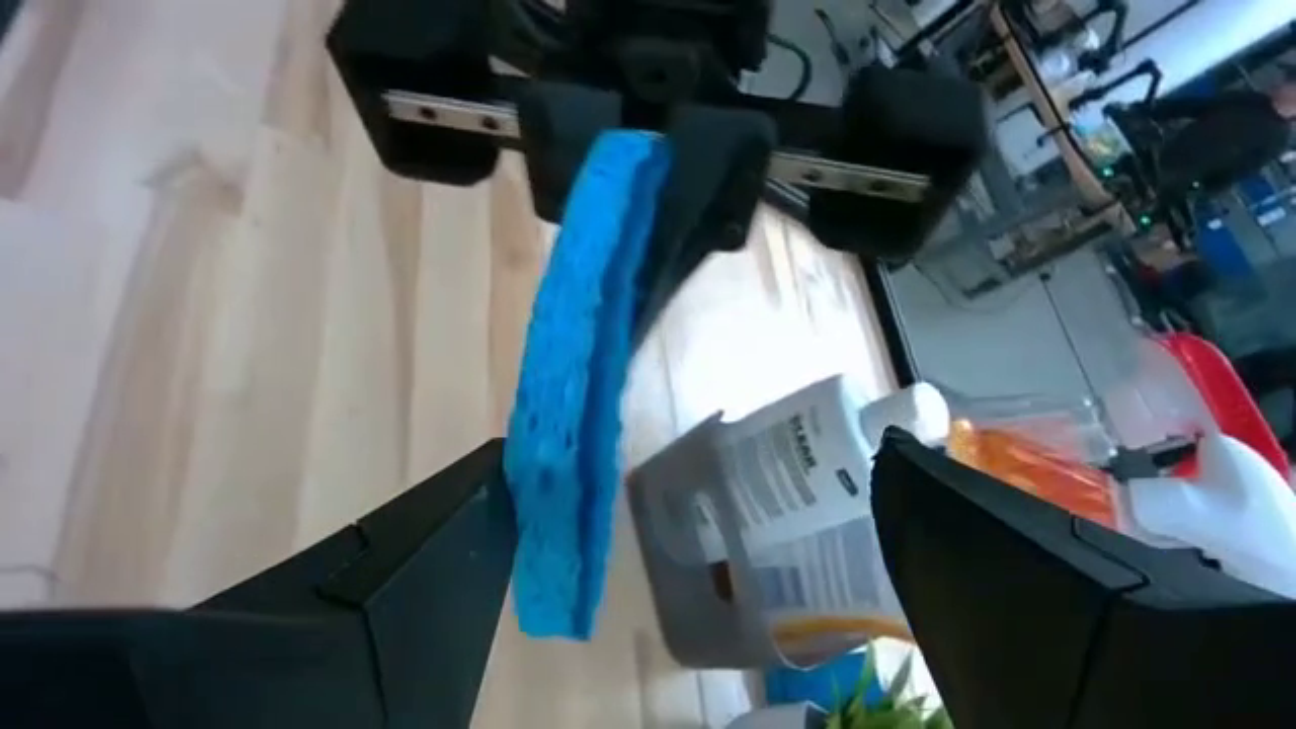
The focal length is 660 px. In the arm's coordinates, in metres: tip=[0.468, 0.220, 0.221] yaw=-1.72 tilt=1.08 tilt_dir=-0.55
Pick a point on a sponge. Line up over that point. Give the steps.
Sponge: at (574, 385)
Where the gripper would land: (335, 665)
Offset right in the image ~ -0.024 m, after correcting for the viewing angle (in raw pixels, the point is right of the landing spot)
Offset up in the image ~ 0.011 m
Image right, in the arm's axes = (cos(yaw), sin(yaw)) = (cos(-1.72), sin(-1.72)) = (-0.149, -0.989)
Image up, in the arm's axes = (-sin(yaw), cos(yaw)) = (0.989, -0.149)
Move = offset right * image right + offset up * image up = -0.024 * (-0.149, -0.989) + 0.011 * (0.989, -0.149) = (0.014, 0.022) m
Target = tip + move = (0.468, 0.220) + (0.014, 0.022) = (0.482, 0.242) m
Length of the move = sqrt(0.014**2 + 0.022**2) = 0.026 m
Lined up before the move (within 0.02 m)? 0.026 >= 0.02, so no
